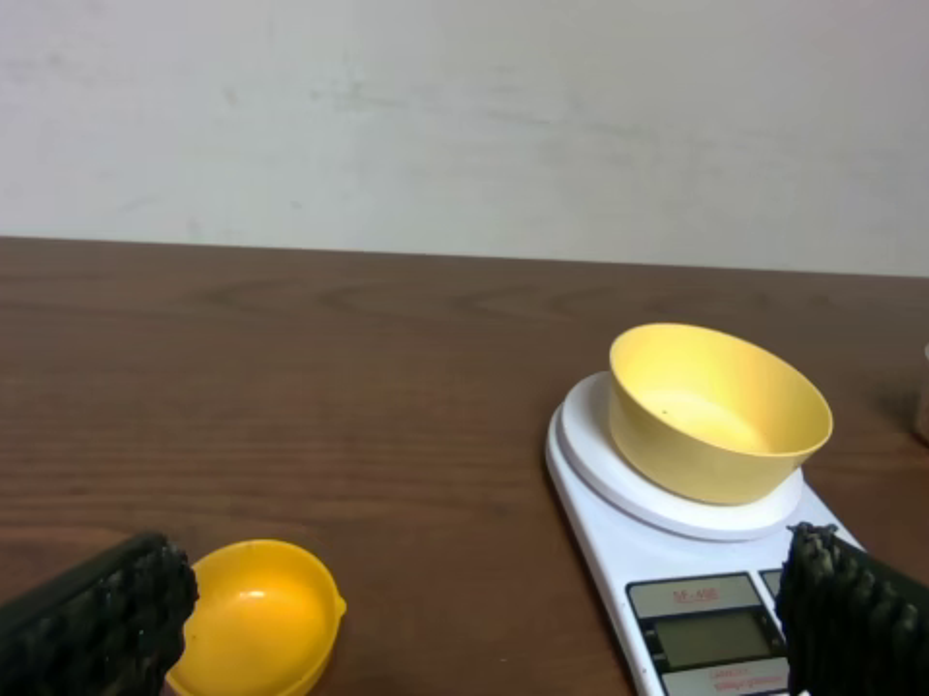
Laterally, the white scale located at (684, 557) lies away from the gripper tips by 9 centimeters to the right.
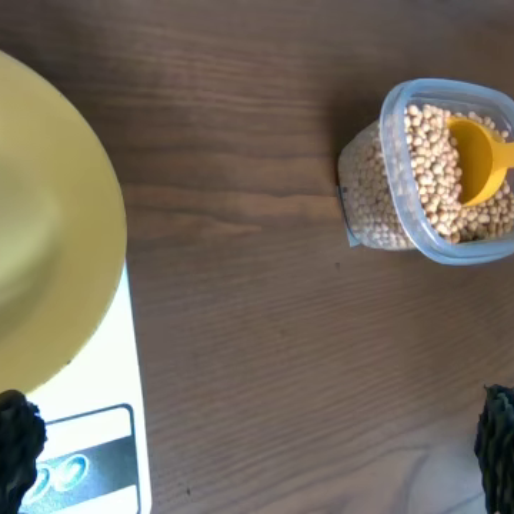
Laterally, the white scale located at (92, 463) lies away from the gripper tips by 7 centimeters to the left.
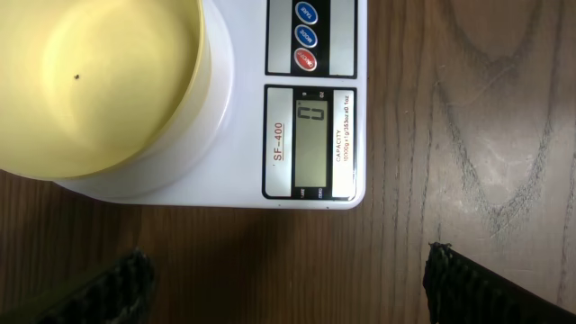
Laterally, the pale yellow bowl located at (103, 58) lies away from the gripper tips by 10 centimeters to the left.
